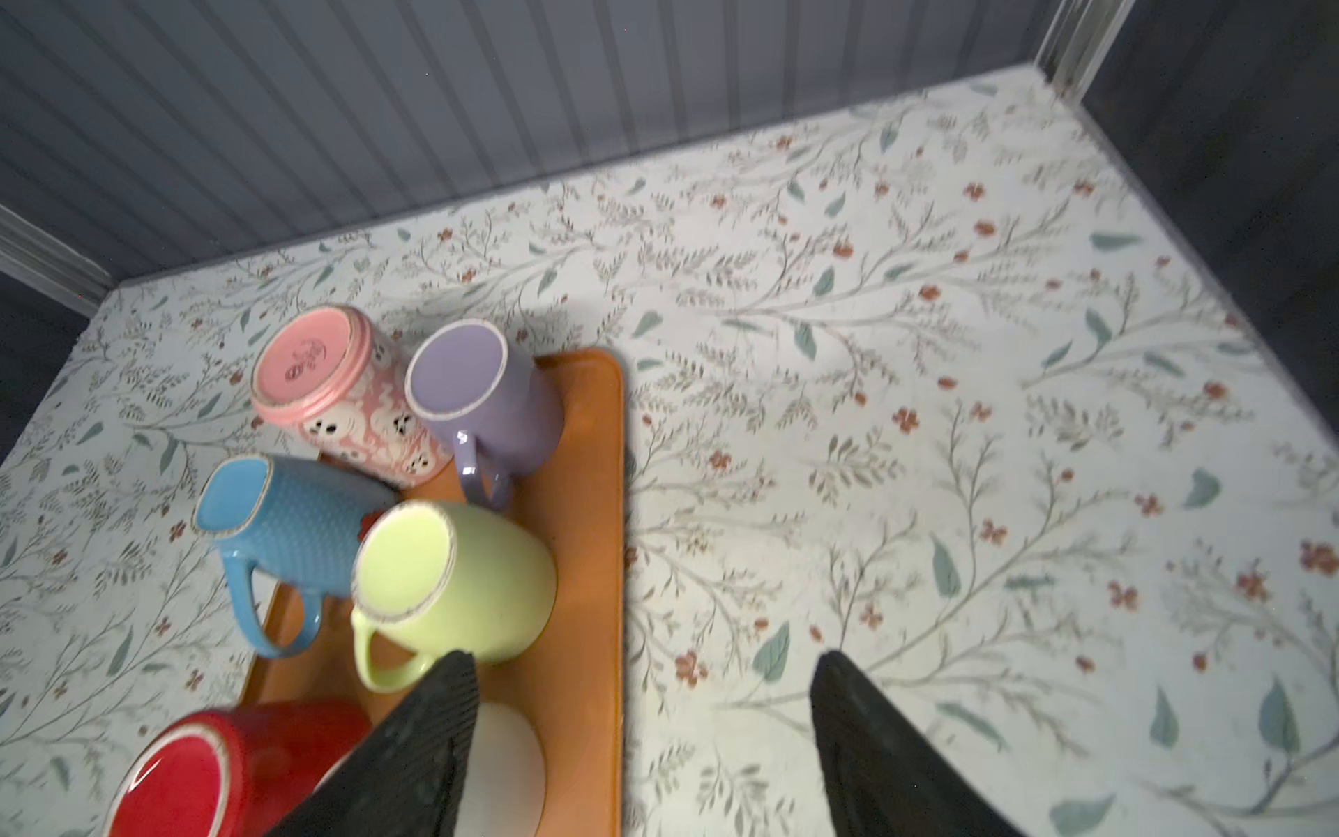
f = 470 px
A gripper closing on the purple mug @ (485, 402) needs an opening of about 79 millimeters.
